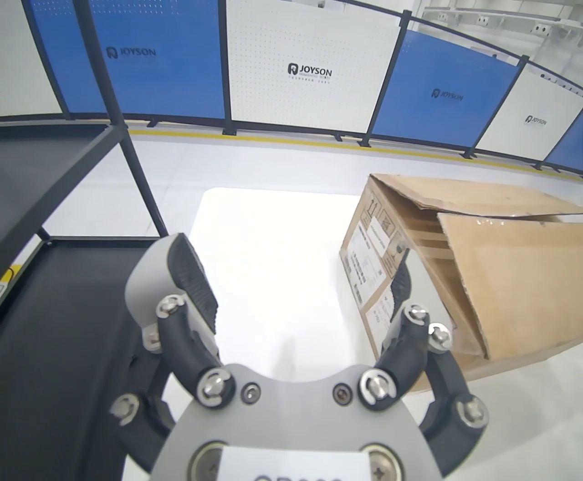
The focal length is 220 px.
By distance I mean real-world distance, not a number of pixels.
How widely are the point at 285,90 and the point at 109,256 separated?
2061 mm

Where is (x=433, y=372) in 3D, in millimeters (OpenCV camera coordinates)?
(52, 49, 78)

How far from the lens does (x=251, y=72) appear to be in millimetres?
1861

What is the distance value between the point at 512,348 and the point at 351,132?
2589mm

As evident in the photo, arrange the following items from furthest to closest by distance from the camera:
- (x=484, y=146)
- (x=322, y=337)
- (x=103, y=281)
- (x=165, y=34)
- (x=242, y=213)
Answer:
1. (x=484, y=146)
2. (x=165, y=34)
3. (x=103, y=281)
4. (x=242, y=213)
5. (x=322, y=337)

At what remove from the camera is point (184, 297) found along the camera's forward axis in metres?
0.079

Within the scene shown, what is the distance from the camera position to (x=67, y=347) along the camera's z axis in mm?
437

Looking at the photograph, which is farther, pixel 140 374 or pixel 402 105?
pixel 402 105

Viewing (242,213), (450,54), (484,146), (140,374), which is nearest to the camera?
(140,374)

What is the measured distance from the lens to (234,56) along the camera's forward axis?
69.15 inches

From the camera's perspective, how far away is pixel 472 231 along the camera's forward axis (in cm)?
18.5

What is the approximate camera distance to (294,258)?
38.7 cm

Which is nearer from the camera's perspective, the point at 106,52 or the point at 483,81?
the point at 106,52

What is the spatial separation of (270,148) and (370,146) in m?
1.142

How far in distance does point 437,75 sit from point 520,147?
1663mm

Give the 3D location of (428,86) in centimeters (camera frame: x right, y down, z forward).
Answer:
(131.0, -152.8, 205.2)

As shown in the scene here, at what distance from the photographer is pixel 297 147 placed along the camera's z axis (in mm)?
2148

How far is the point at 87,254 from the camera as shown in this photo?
0.603 meters

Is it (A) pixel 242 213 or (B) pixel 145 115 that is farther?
(B) pixel 145 115

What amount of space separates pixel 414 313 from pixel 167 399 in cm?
27.9

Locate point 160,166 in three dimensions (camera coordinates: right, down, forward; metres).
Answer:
(-1.050, -0.581, 1.640)

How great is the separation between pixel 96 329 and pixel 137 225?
882mm

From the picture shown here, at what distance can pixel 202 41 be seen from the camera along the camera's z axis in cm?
165.1
